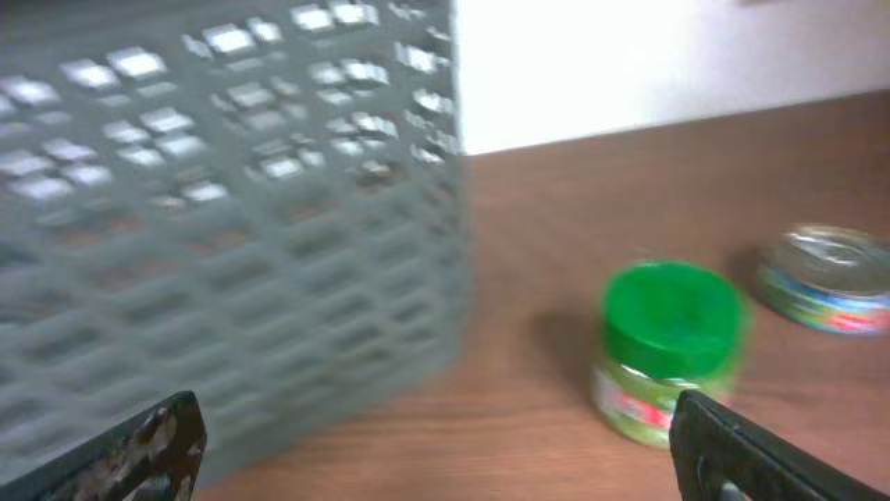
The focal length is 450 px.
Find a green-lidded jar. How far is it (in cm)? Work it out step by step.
Location: (672, 308)
Endpoints: (603, 344), (736, 364)
Span in the image = √((736 - 603)² + (364 - 344)²) = 134 px
Physical span ≈ 6.2 cm
Depth = focal length · physical span / span in the image = 450 · 6.2 / 134 = 20.8 cm
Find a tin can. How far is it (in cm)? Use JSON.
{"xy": [826, 263], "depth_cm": 29.6}
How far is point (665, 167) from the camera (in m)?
0.496
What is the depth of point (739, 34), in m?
0.528
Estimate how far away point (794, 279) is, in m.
0.293
